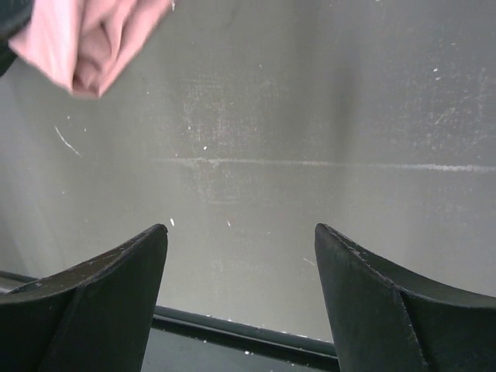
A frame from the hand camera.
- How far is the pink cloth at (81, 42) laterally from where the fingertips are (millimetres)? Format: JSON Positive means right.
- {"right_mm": -117}
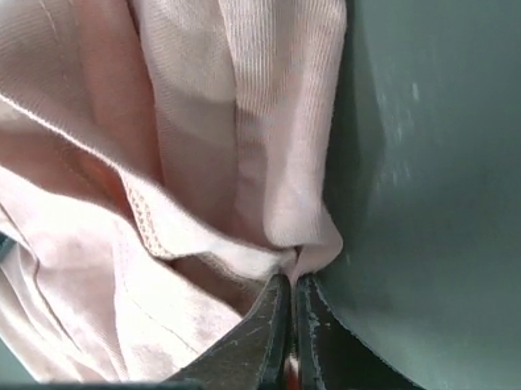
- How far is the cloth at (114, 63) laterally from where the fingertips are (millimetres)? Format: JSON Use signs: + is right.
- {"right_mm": -48}
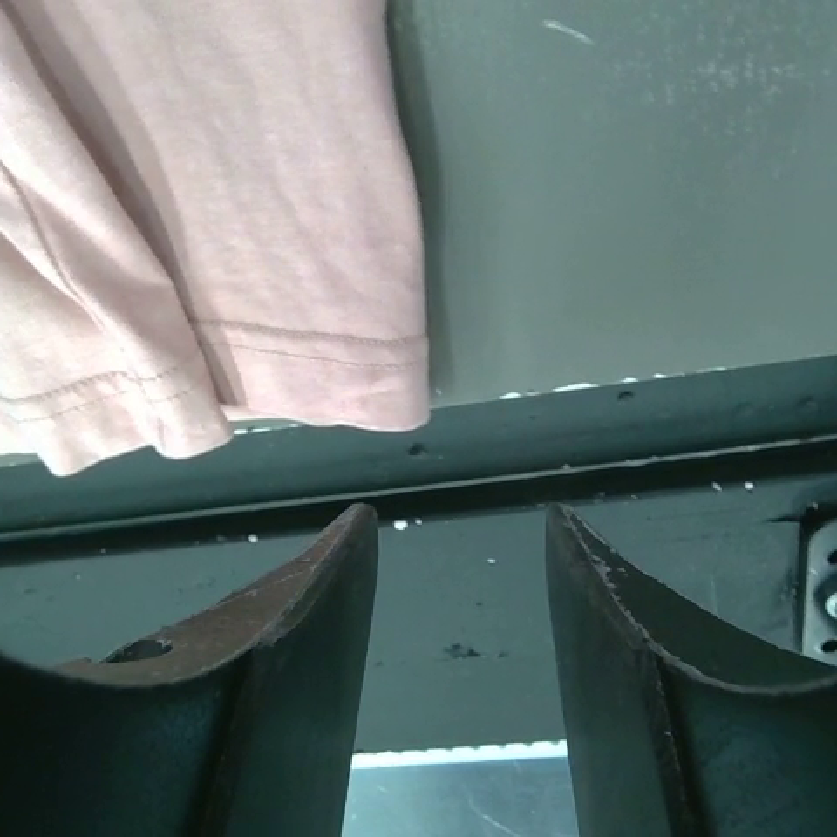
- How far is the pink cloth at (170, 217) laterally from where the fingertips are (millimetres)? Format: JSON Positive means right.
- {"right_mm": -75}
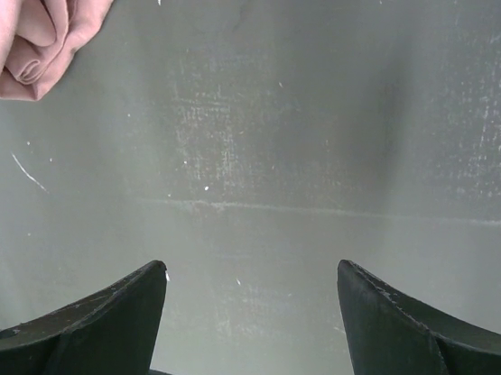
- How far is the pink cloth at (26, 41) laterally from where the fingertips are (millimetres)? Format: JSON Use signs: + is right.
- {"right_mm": -126}
